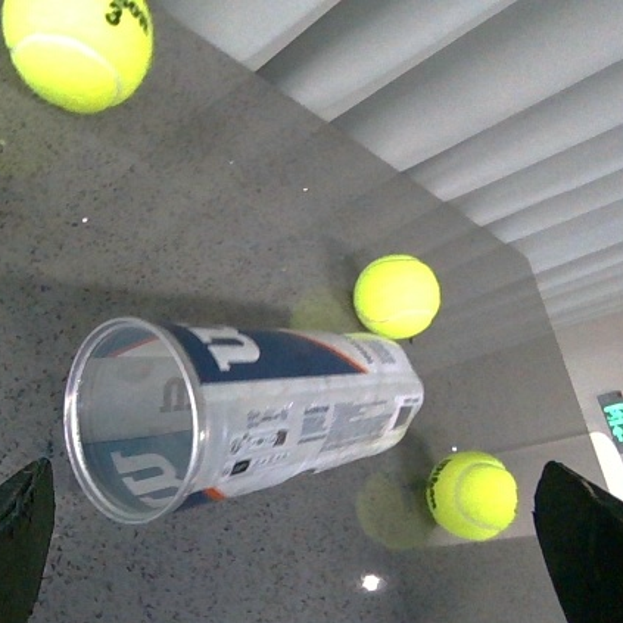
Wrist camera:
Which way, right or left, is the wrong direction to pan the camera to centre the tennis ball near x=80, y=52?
right

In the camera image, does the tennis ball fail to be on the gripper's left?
no

